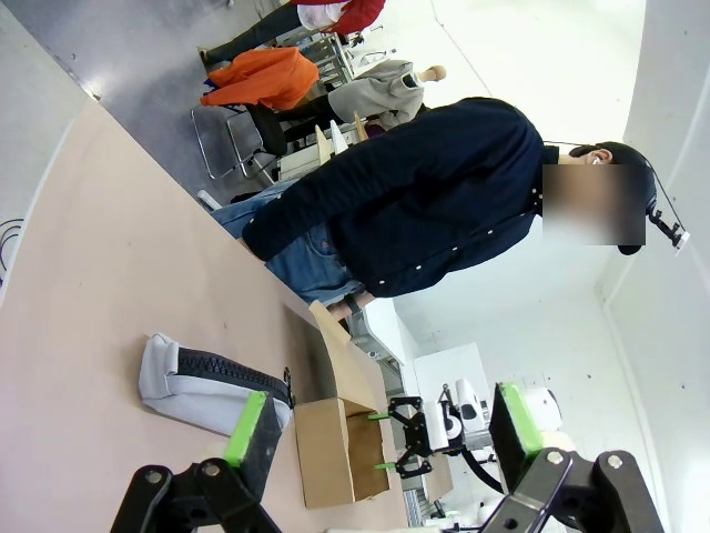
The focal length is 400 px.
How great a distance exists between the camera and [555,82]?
2.34 meters

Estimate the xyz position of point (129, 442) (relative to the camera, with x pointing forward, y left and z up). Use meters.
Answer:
(0.318, 0.217, -0.162)

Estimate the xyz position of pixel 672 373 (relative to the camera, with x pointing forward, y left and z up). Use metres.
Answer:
(2.157, -2.254, -0.718)

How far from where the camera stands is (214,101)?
2081 mm

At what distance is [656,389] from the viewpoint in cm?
245.1

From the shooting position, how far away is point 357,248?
869mm

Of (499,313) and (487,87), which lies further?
(499,313)

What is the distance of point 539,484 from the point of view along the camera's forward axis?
80mm

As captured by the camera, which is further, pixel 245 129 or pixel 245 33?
pixel 245 129

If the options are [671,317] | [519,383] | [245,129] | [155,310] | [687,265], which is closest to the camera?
[155,310]

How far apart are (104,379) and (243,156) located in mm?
2582

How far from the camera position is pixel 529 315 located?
11.345 ft

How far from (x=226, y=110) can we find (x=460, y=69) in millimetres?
1671

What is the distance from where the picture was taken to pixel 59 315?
0.29 meters

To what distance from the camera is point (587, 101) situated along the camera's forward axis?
2.40m

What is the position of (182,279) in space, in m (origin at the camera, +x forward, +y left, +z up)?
(0.485, 0.224, -0.009)

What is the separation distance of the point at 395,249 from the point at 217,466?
780 mm

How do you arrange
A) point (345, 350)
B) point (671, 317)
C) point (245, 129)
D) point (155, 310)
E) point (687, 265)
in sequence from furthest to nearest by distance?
point (245, 129), point (671, 317), point (687, 265), point (345, 350), point (155, 310)

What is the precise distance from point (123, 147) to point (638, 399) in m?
3.81

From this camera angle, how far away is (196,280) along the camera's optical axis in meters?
0.52

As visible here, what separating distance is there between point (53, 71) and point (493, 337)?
12.019 feet

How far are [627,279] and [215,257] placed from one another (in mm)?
3126

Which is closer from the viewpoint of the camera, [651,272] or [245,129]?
[651,272]
